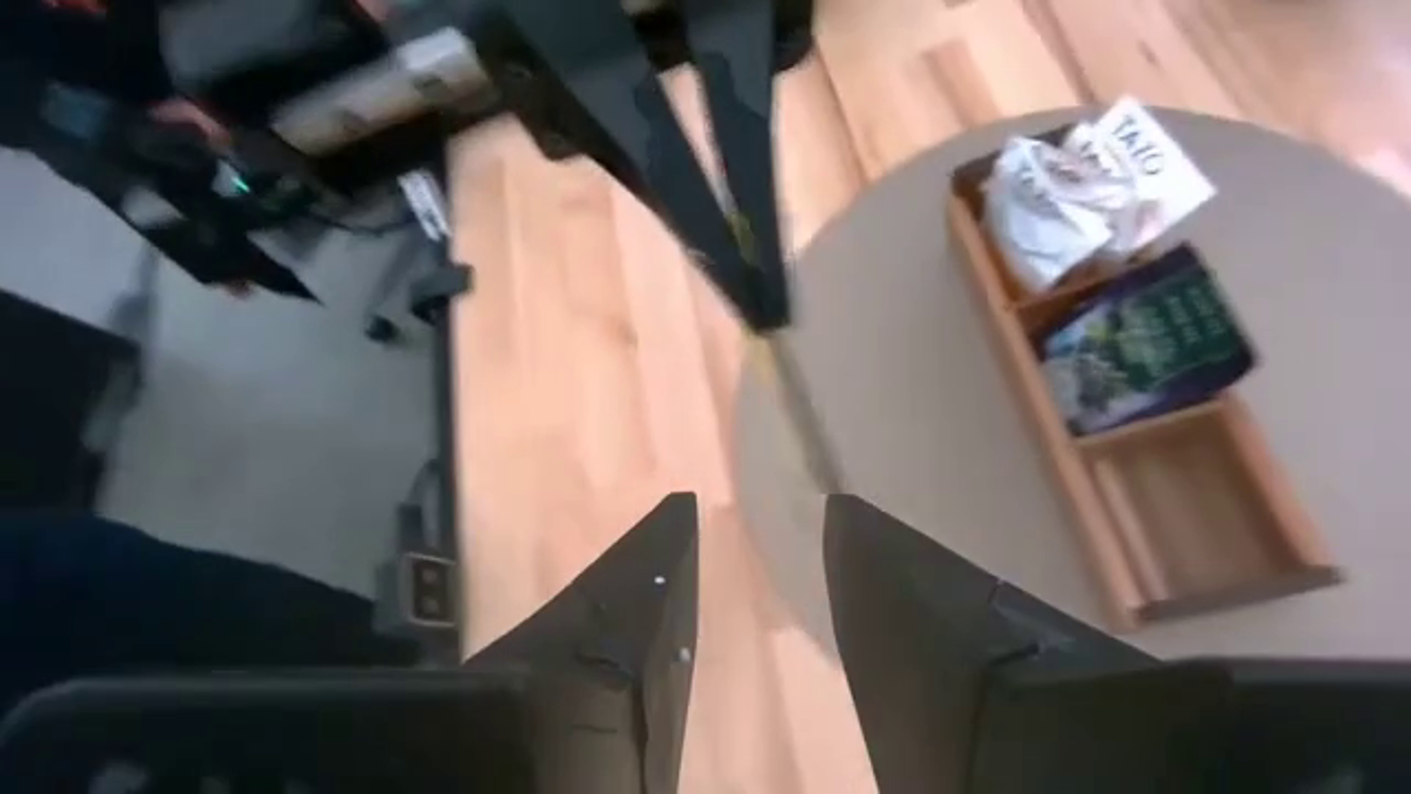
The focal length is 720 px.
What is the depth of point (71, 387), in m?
2.039
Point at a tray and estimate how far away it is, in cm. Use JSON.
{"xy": [1202, 512], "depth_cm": 33.6}
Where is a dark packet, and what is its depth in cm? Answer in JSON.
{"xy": [1147, 331], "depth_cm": 32.6}
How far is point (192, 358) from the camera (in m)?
2.101
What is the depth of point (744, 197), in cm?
13.8
